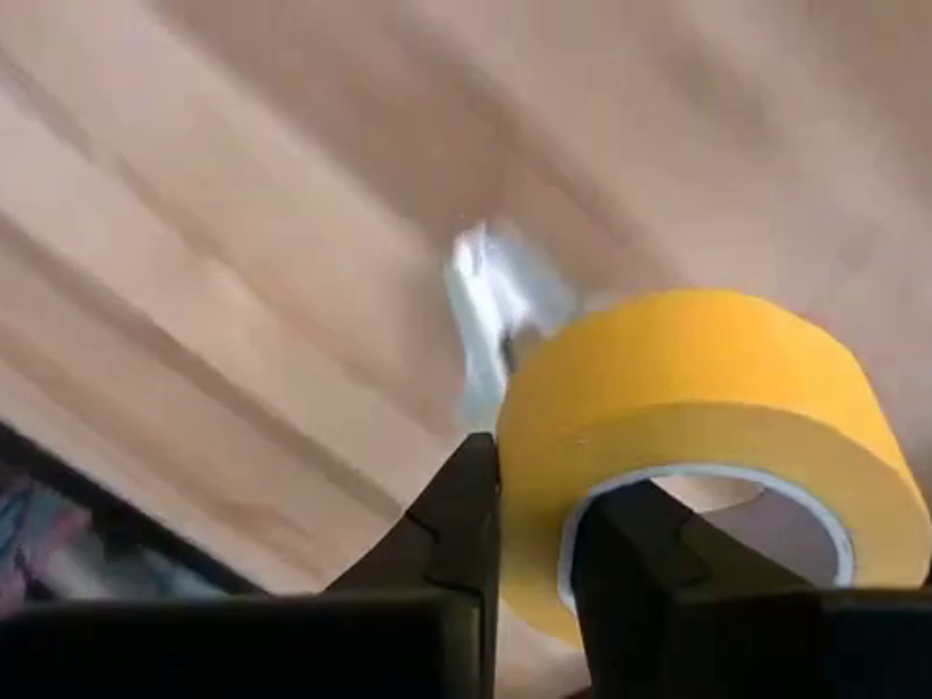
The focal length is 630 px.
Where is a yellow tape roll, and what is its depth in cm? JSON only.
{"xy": [690, 385], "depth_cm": 7.9}
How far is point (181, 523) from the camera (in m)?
0.277
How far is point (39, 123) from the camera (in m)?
0.185
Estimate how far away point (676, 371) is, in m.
0.082
